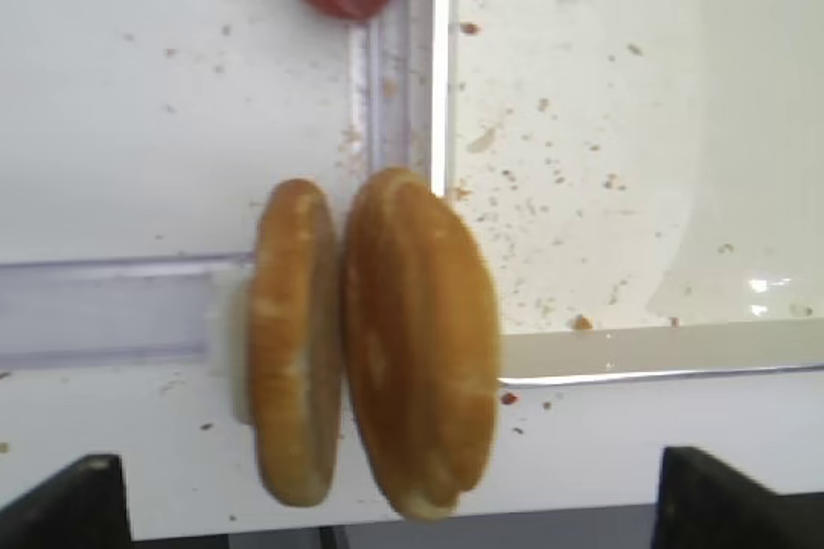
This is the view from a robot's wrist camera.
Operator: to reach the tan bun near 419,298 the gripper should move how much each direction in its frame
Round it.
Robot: 1cm right, 2cm up, 5cm forward
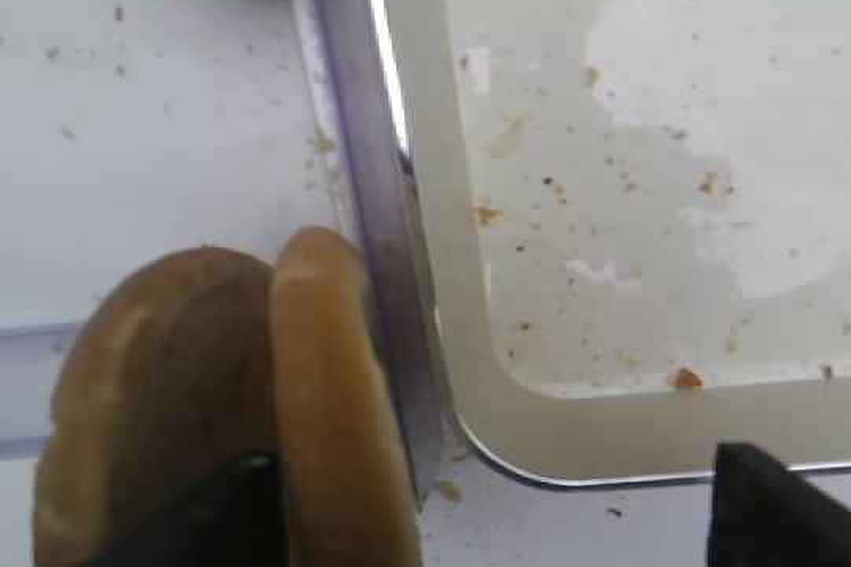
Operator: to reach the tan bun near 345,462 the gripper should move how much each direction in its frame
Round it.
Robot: 2cm left, 2cm up, 2cm back
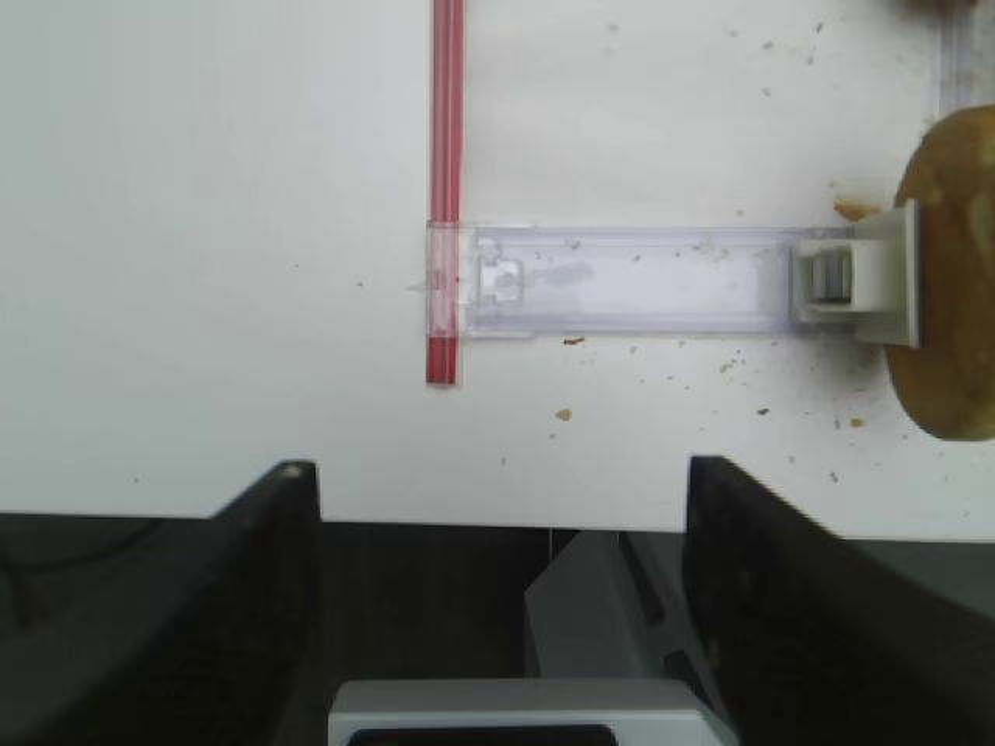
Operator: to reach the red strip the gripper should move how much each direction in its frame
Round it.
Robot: 2cm left, 3cm up, 16cm forward
